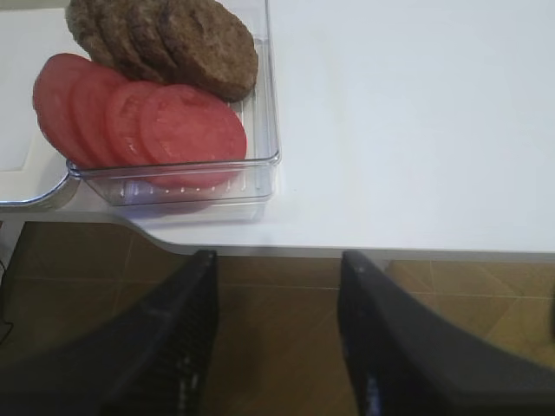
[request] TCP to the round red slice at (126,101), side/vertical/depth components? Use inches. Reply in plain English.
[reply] The displacement from the fingertips to the round red slice at (126,101) in the end-effector frame is 4.1 in left, 0.8 in up and 7.4 in forward.
